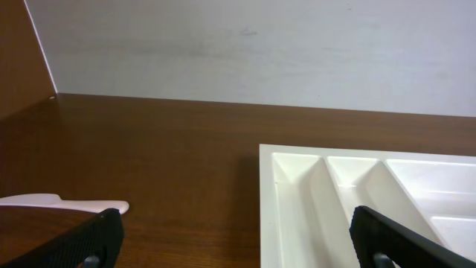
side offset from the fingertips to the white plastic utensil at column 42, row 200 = left 10.4 in
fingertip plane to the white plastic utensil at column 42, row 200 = 7.0 in
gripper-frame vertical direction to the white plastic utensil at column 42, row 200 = down
